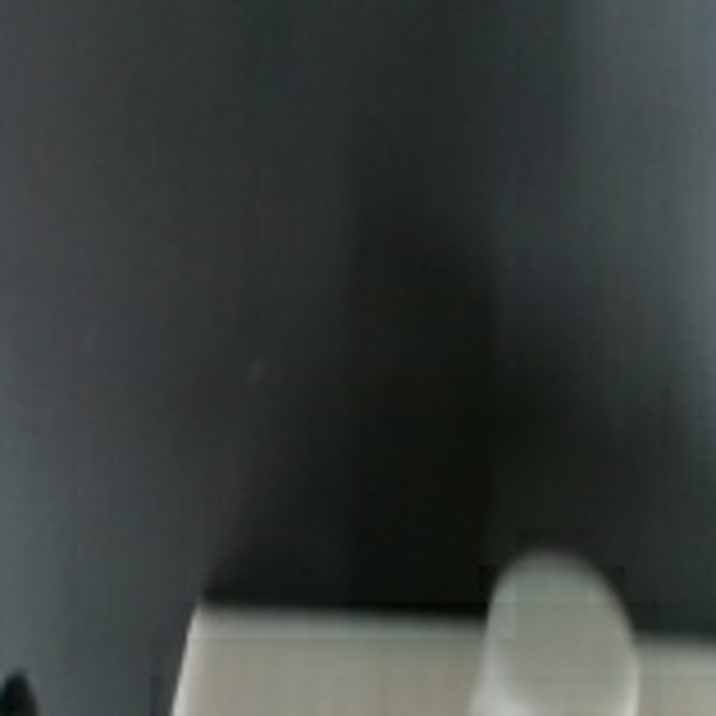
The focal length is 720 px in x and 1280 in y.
distance from camera to the spot at [476, 98]? Answer: 11.0 cm
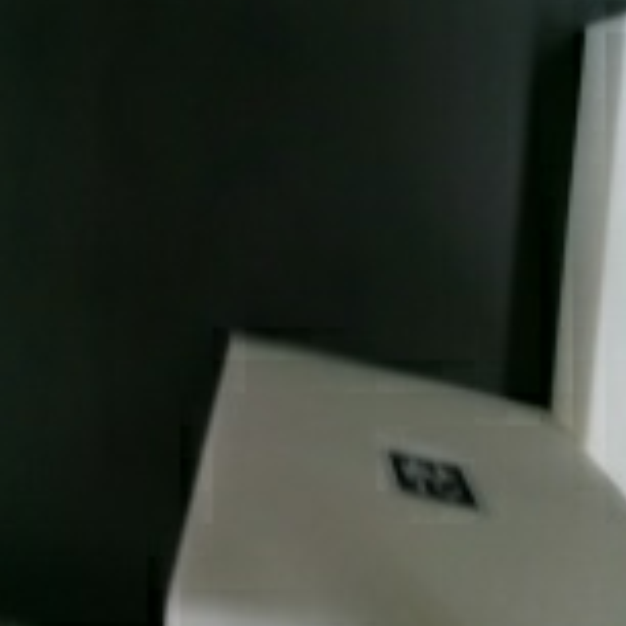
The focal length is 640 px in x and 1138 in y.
distance from camera to the spot at [161, 419]? Answer: 24.7 cm
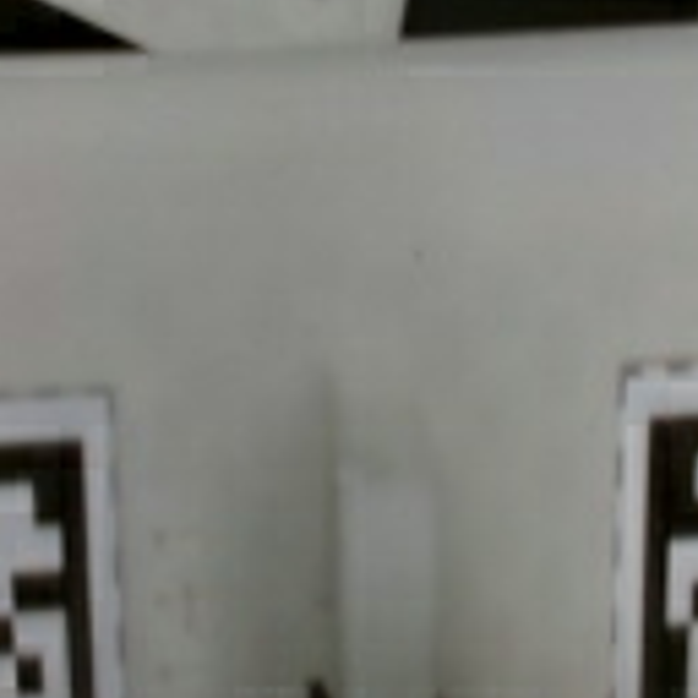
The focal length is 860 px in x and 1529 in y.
distance from camera to the spot at [100, 2]? Answer: 13.5 cm
